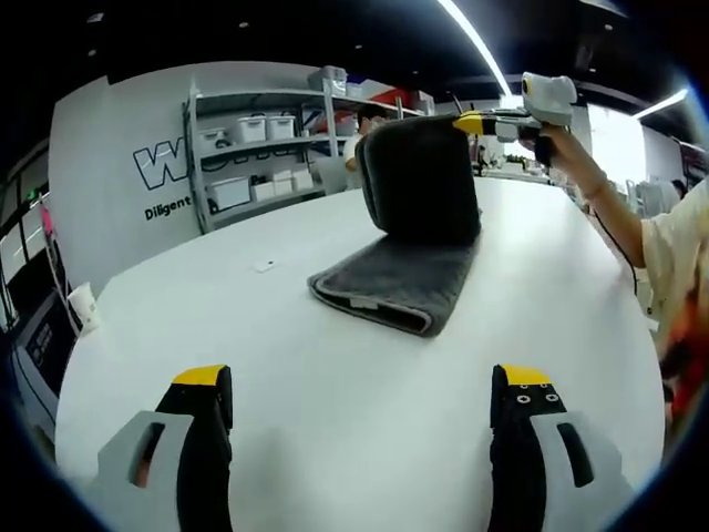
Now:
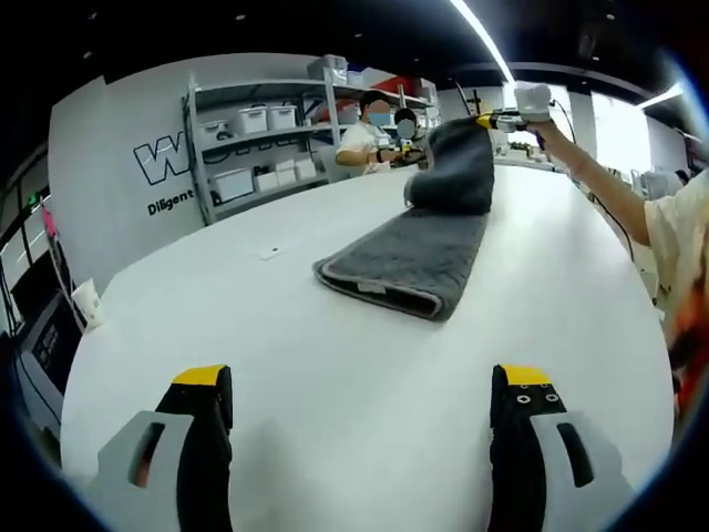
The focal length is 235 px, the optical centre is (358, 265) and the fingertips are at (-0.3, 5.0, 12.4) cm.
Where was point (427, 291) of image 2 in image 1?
[418, 308]
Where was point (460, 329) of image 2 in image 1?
[451, 344]
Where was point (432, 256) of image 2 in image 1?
[423, 273]
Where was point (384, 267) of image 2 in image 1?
[377, 284]
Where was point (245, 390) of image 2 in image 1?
[245, 393]
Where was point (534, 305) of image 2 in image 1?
[525, 320]
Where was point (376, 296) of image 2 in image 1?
[368, 312]
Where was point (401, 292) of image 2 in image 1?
[392, 308]
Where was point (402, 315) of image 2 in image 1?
[393, 330]
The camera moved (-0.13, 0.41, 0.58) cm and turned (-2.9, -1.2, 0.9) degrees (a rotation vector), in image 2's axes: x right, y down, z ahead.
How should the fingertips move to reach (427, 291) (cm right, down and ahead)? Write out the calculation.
Same point in image 1: (418, 308)
Lens distortion: small
Without the rotation = (418, 308) rotated by (2.9, 1.2, -0.9) degrees = (423, 295)
Shift in x = 423 - 427 = -4 px, too small to triangulate
Depth ≈ 19.8 cm
Right of the camera ≈ 6.0 cm
Down from the camera ≈ 2.2 cm
Offset = (right, down, depth) - fingertips = (6.0, 2.2, 19.8) - (-0.3, 5.0, 12.4) = (6.3, -2.8, 7.4) cm
If I closed now, would that point be between the fingertips? no
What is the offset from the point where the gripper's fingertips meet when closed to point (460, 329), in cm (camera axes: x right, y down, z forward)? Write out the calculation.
Same point in image 1: (451, 344)
Lens distortion: small
Without the rotation = (451, 344) rotated by (2.9, 1.2, -0.9) degrees = (456, 330)
Shift in x = 456 - 460 = -4 px, too small to triangulate
Depth ≈ 17.6 cm
Right of the camera ≈ 8.4 cm
Down from the camera ≈ 5.3 cm
Offset = (right, down, depth) - fingertips = (8.4, 5.3, 17.6) - (-0.3, 5.0, 12.4) = (8.7, 0.3, 5.2) cm
If I closed now, would that point be between the fingertips? no
